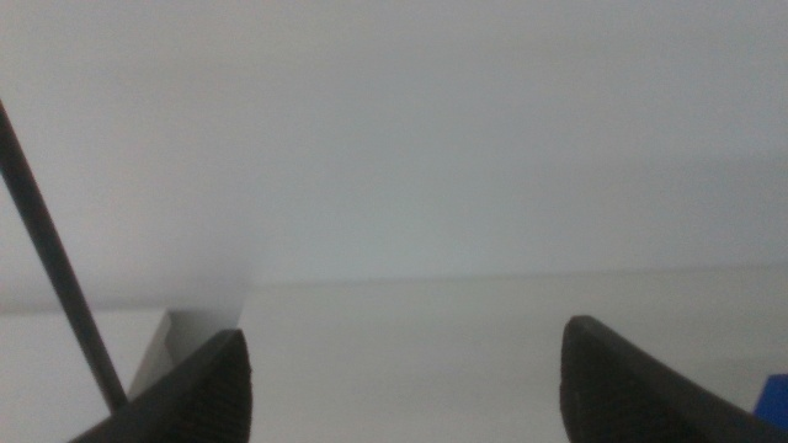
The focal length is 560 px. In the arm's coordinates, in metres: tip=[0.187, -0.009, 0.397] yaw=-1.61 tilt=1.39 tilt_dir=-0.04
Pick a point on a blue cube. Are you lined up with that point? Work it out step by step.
Blue cube: pixel (777, 396)
Spot straight below the gripper: below the image
Gap right in the image: about 0.265 m
Gap up in the image: about 0.187 m
Image right, in the arm's axes = (cos(yaw), sin(yaw)) = (cos(-1.61), sin(-1.61)) = (-0.039, -0.999)
Image up, in the arm's axes = (-sin(yaw), cos(yaw)) = (0.999, -0.039)
Move = gap right * image right + gap up * image up = 0.265 * (-0.039, -0.999) + 0.187 * (0.999, -0.039) = (0.176, -0.272) m
Target = tip + move = (0.187, -0.009) + (0.176, -0.272) = (0.363, -0.281) m
Length of the move = sqrt(0.176^2 + (-0.272)^2) = 0.324 m
Lined up (within 0.02 m)? 0.324 >= 0.02, so no
